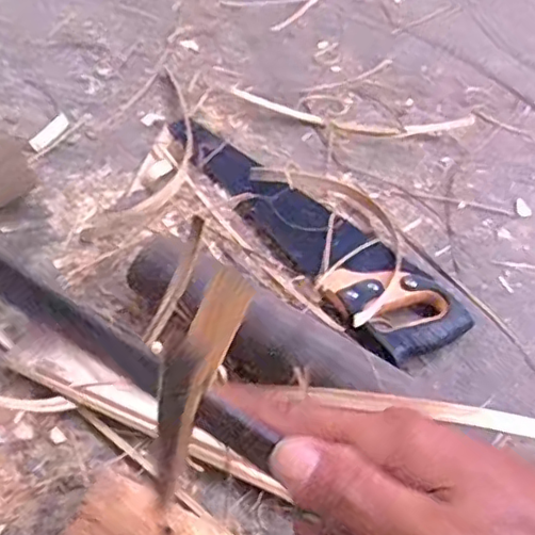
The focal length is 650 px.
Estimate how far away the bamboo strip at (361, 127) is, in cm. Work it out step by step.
Opposite edges: (226, 91), (475, 122)
True span ≈ 33.9 cm
Span in pixels = √((475 − 226)² + (122 − 91)²) = 251 px
Distance from the camera = focal length × true span ÷ span in pixels = 650 × 33.9 ÷ 251 = 87.8 cm
